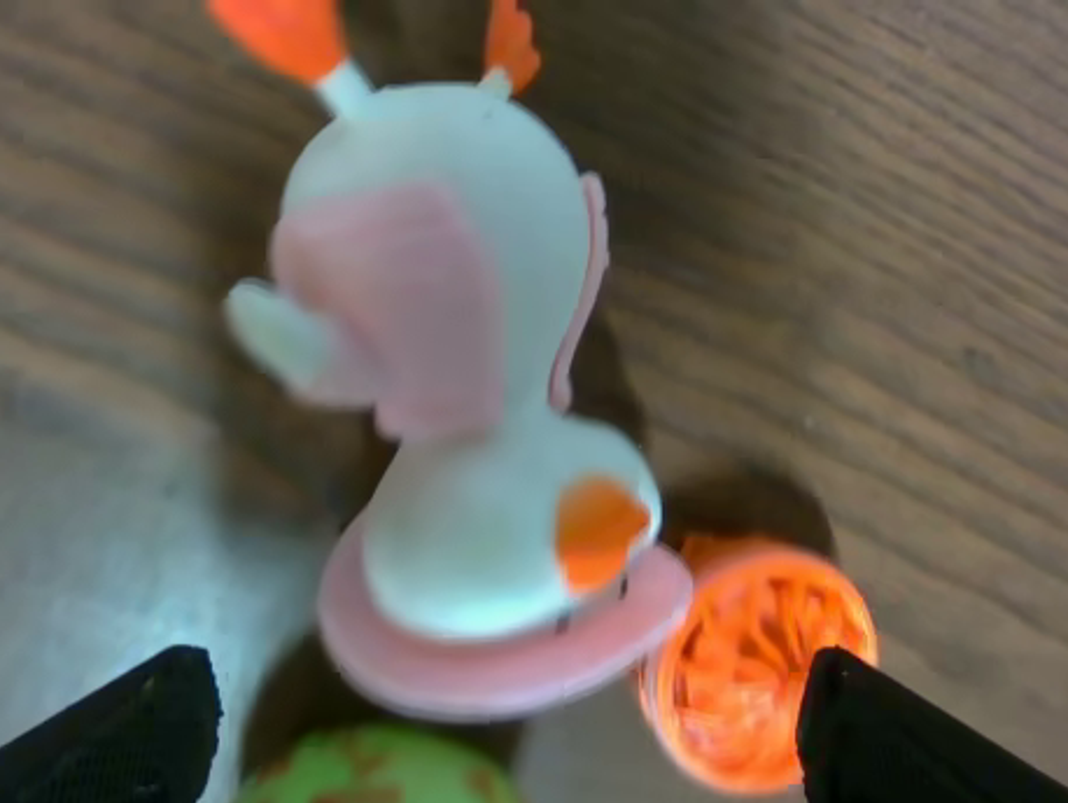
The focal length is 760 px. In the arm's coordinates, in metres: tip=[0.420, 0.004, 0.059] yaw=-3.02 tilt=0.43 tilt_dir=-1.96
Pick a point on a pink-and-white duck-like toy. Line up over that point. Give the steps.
Pink-and-white duck-like toy: pixel (441, 468)
Spot straight below the gripper: (456, 625)
Offset right in the image ≈ -0.002 m
Offset up in the image ≈ 0.024 m
Image right, in the arm's axes = (cos(yaw), sin(yaw)) = (cos(-3.02), sin(-3.02)) = (-0.993, -0.121)
Image up, in the arm's axes = (-sin(yaw), cos(yaw)) = (0.121, -0.993)
Move = offset right · image right + offset up · image up = -0.002 · (-0.993, -0.121) + 0.024 · (0.121, -0.993) = (0.005, -0.024) m
Target = tip + move = (0.420, 0.004) + (0.005, -0.024) = (0.425, -0.020) m
Length of the move = √(0.005² + (-0.024)²) = 0.025 m
Lined up before moving (within 0.02 m)? 0.025 ≥ 0.02, so no
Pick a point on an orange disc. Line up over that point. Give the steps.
Orange disc: pixel (756, 666)
Spot straight below the gripper: (456, 625)
Offset right in the image ≈ 0.064 m
Offset up in the image ≈ -0.020 m
Image right, in the arm's axes = (cos(yaw), sin(yaw)) = (cos(-3.02), sin(-3.02)) = (-0.993, -0.121)
Image up, in the arm's axes = (-sin(yaw), cos(yaw)) = (0.121, -0.993)
Move = offset right · image right + offset up · image up = 0.064 · (-0.993, -0.121) + (-0.020) · (0.121, -0.993) = (-0.066, 0.012) m
Target = tip + move = (0.420, 0.004) + (-0.066, 0.012) = (0.354, 0.016) m
Length of the move = √((-0.066)² + 0.012²) = 0.067 m
Lined up before moving (within 0.02 m)? 0.067 ≥ 0.02, so no
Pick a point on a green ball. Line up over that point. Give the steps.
Green ball: pixel (364, 790)
Spot straight below the gripper: (456, 625)
Offset right in the image ≈ -0.014 m
Offset up in the image ≈ -0.034 m
Image right, in the arm's axes = (cos(yaw), sin(yaw)) = (cos(-3.02), sin(-3.02)) = (-0.993, -0.121)
Image up, in the arm's axes = (-sin(yaw), cos(yaw)) = (0.121, -0.993)
Move = offset right · image right + offset up · image up = -0.014 · (-0.993, -0.121) + (-0.034) · (0.121, -0.993) = (0.010, 0.035) m
Target = tip + move = (0.420, 0.004) + (0.010, 0.035) = (0.430, 0.039) m
Length of the move = √(0.010² + 0.035²) = 0.036 m
Lined up before moving (within 0.02 m)? 0.036 ≥ 0.02, so no
